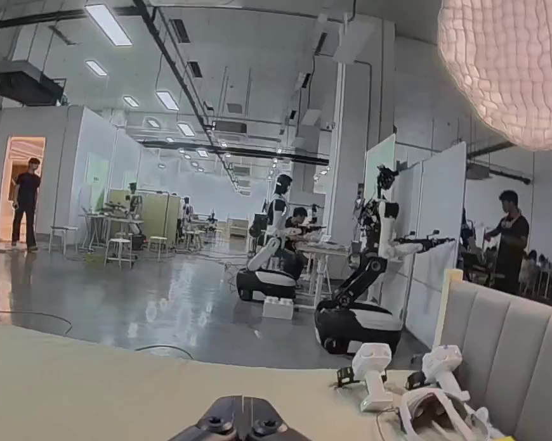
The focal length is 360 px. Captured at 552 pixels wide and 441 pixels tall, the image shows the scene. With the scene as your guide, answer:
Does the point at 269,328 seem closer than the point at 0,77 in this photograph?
Yes

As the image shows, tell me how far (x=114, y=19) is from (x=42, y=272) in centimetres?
350.8

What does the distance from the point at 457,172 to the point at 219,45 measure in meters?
6.70

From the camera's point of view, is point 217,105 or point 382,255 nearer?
point 382,255

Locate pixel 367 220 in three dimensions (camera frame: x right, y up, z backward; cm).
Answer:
(74.6, 0.2, -287.4)

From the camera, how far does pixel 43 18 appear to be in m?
4.11

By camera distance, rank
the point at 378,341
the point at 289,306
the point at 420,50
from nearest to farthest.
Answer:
1. the point at 378,341
2. the point at 289,306
3. the point at 420,50

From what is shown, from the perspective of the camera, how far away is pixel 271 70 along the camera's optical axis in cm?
847.5

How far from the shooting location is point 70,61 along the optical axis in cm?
699.9

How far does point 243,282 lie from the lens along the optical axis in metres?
4.18

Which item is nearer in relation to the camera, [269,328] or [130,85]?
[269,328]

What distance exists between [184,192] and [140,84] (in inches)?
110.35

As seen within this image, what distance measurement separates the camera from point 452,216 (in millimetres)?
2708

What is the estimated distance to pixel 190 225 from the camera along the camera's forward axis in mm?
7364

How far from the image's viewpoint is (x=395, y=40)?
680.9 centimetres

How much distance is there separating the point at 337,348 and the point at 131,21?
662.7cm

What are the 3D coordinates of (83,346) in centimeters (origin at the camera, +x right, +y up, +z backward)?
(-63.6, -41.7, -102.9)

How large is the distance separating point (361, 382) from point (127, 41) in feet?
17.16

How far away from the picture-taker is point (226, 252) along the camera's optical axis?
737.5 centimetres

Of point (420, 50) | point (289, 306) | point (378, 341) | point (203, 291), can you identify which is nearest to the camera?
point (378, 341)

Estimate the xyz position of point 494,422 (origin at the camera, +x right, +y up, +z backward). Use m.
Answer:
(0.609, -0.532, -0.763)

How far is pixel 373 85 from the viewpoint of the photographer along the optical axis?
639.2 cm

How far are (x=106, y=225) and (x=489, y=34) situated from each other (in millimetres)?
7114
